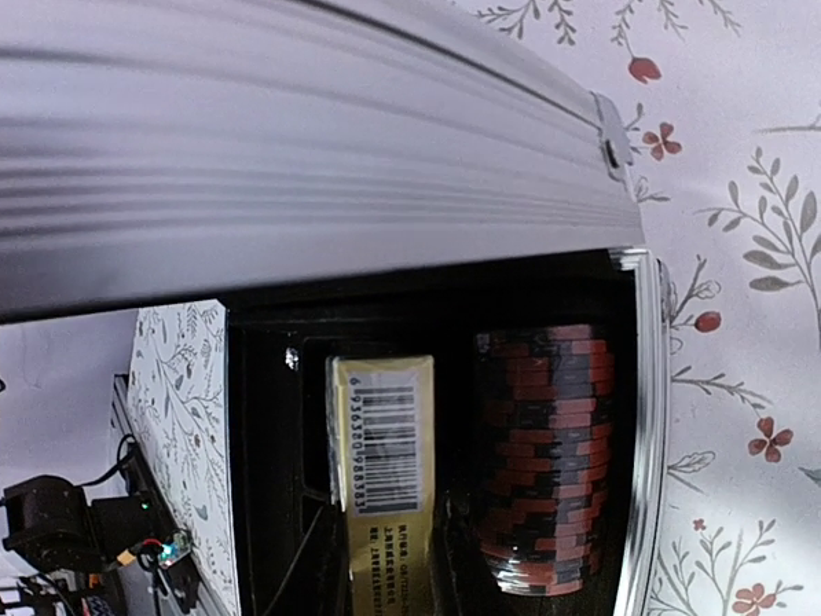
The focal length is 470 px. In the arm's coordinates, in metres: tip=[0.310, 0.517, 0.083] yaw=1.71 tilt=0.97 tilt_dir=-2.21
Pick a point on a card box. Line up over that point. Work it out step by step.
Card box: pixel (387, 468)
Going straight down, the gripper lands at: (467, 496)
Error right in the image: about 0.016 m, ignoring height (the point only appears left of the landing spot because of the viewpoint)
Error up in the image: about 0.018 m
Image right, in the arm's axes = (cos(yaw), sin(yaw)) = (cos(1.71), sin(1.71)) = (-0.139, 0.990)
Image up, in the arm's axes = (-sin(yaw), cos(yaw)) = (-0.990, -0.139)
Move = error right * image right + error up * image up = 0.016 * (-0.139, 0.990) + 0.018 * (-0.990, -0.139) = (-0.020, 0.013) m
Target = tip + move = (0.310, 0.517) + (-0.020, 0.013) = (0.290, 0.530) m
Distance to move = sqrt((-0.020)^2 + 0.013^2) = 0.024 m
Already lined up (within 0.02 m)? 0.024 >= 0.02, so no
